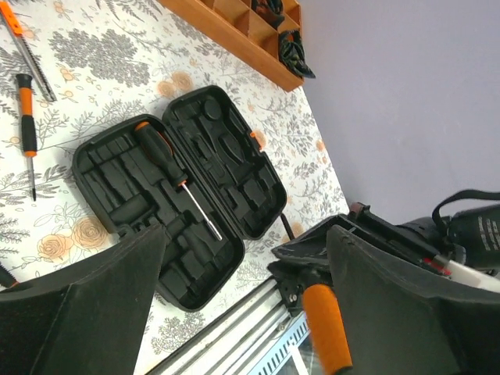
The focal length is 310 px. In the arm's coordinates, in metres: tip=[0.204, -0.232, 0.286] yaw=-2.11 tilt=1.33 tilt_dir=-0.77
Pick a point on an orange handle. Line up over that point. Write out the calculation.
Orange handle: at (320, 304)
Where the gripper would land: (79, 272)
Offset right in the picture ≈ 0.077 m
Offset up in the picture ≈ -0.035 m
Picture right, in the arm's axes = (cos(yaw), sin(yaw)) = (cos(-2.11), sin(-2.11)) = (-0.513, -0.858)
Picture up, in the arm's axes = (-sin(yaw), cos(yaw)) = (0.858, -0.513)
Move = offset right × picture right + offset up × picture up = 0.077 × (-0.513, -0.858) + (-0.035) × (0.858, -0.513) = (-0.070, -0.048) m
Goal = tip + move = (0.204, -0.232) + (-0.070, -0.048) = (0.134, -0.280) m
Length of the move = √((-0.070)² + (-0.048)²) = 0.085 m
Lined up before moving (within 0.02 m)? 0.085 ≥ 0.02, so no
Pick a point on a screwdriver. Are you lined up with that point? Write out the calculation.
Screwdriver: at (28, 133)
Where the gripper would land: (79, 272)
Offset right in the picture ≈ -0.080 m
Offset up in the picture ≈ 0.140 m
Picture right, in the arm's axes = (cos(yaw), sin(yaw)) = (cos(-2.11), sin(-2.11)) = (-0.513, -0.858)
Picture up, in the arm's axes = (-sin(yaw), cos(yaw)) = (0.858, -0.513)
Move = offset right × picture right + offset up × picture up = -0.080 × (-0.513, -0.858) + 0.140 × (0.858, -0.513) = (0.161, -0.003) m
Goal = tip + move = (0.204, -0.232) + (0.161, -0.003) = (0.365, -0.235) m
Length of the move = √(0.161² + (-0.003)²) = 0.161 m
Lined up (within 0.02 m)? 0.161 ≥ 0.02, so no
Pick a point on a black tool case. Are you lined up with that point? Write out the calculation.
Black tool case: at (235, 183)
Where the gripper would land: (79, 272)
Offset right in the picture ≈ 0.211 m
Offset up in the picture ≈ 0.160 m
Picture right, in the arm's axes = (cos(yaw), sin(yaw)) = (cos(-2.11), sin(-2.11)) = (-0.513, -0.858)
Picture up, in the arm's axes = (-sin(yaw), cos(yaw)) = (0.858, -0.513)
Move = offset right × picture right + offset up × picture up = 0.211 × (-0.513, -0.858) + 0.160 × (0.858, -0.513) = (0.029, -0.263) m
Goal = tip + move = (0.204, -0.232) + (0.029, -0.263) = (0.233, -0.495) m
Length of the move = √(0.029² + (-0.263)²) = 0.265 m
Lined up (within 0.02 m)? 0.265 ≥ 0.02, so no
